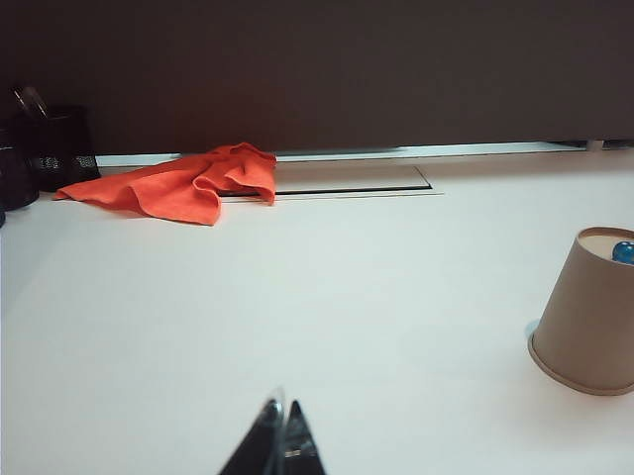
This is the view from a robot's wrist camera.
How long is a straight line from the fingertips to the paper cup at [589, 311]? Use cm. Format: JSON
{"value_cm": 26.2}
